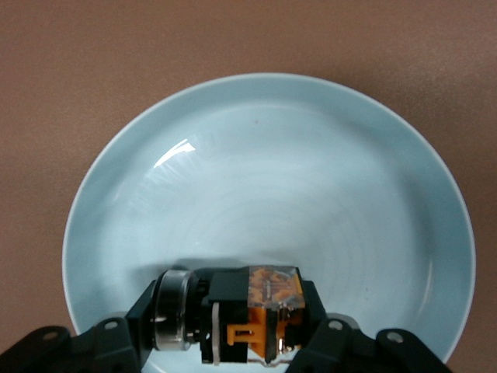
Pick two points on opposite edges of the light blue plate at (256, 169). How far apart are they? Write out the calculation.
True size: about 17.0 cm
Edges: (77, 194), (470, 224)
Size in the image = sqrt((470 - 77)^2 + (224 - 194)^2) = 394 px
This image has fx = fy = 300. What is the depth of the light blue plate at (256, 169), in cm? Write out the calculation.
Distance from the camera = focal length * true size / size in the image = 300 * 17.0 / 394 = 12.9 cm
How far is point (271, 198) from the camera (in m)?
0.141
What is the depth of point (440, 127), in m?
0.140
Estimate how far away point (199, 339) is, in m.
0.125
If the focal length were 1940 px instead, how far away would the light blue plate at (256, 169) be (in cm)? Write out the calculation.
Distance from the camera = focal length * true size / size in the image = 1940 * 17.0 / 394 = 83.7 cm
